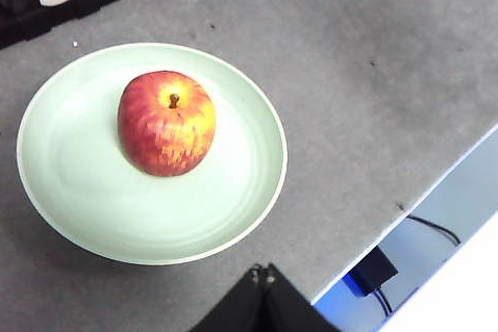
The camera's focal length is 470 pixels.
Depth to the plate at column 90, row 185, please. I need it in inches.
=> 14.1 in.
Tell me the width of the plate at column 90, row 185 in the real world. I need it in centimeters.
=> 19.9 cm.
